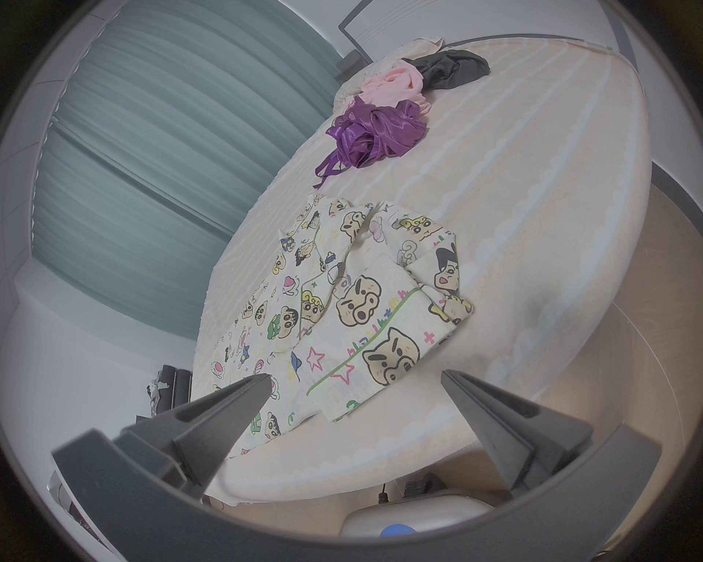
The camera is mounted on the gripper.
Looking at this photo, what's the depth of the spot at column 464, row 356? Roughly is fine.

Roughly 13 centimeters.

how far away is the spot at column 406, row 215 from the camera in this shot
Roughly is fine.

Roughly 22 centimeters.

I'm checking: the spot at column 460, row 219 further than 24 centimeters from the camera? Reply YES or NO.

NO.

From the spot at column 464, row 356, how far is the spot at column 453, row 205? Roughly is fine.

Roughly 16 centimeters.

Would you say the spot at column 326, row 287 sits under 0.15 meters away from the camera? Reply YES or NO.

NO.

